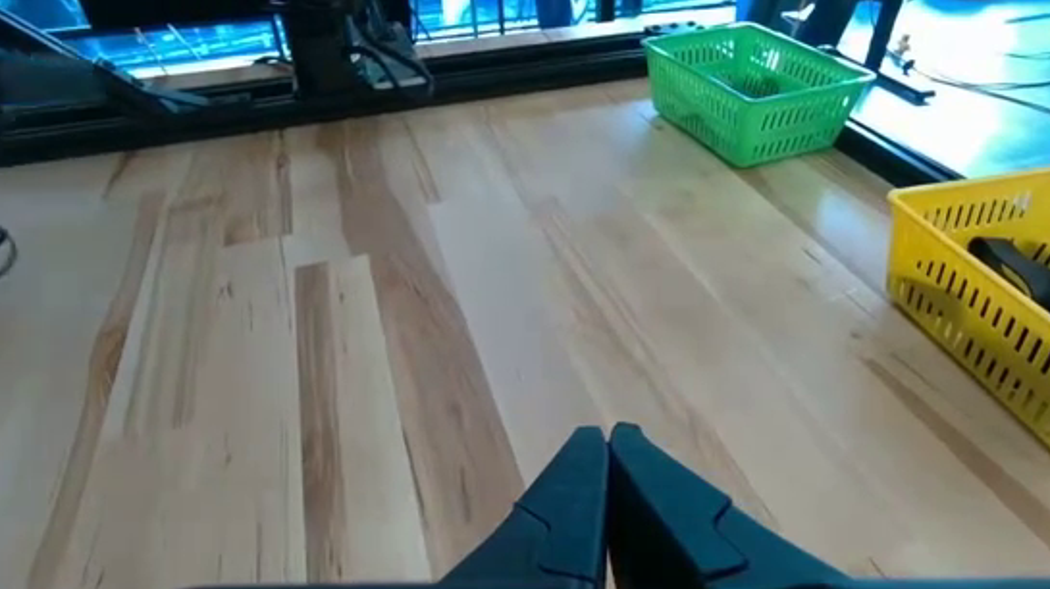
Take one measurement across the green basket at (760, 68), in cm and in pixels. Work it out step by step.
True span: about 16.3 cm
Opposite edges: (645, 53), (837, 133)
Span in pixels = sqrt((837 - 645)^2 + (133 - 53)^2) = 208 px
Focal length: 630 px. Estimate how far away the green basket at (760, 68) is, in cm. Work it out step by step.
Distance from the camera = focal length * true span / span in pixels = 630 * 16.3 / 208 = 49.4 cm
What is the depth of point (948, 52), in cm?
310.9
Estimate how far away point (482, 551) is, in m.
0.063
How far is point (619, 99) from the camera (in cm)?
56.6
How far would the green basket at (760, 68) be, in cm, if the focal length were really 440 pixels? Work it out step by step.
Distance from the camera = focal length * true span / span in pixels = 440 * 16.3 / 208 = 34.5 cm
